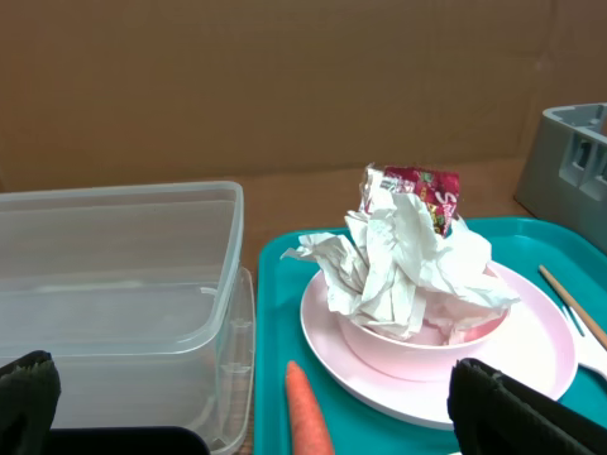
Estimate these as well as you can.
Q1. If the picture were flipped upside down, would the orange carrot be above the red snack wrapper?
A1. yes

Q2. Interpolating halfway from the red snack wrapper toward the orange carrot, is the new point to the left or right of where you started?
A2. left

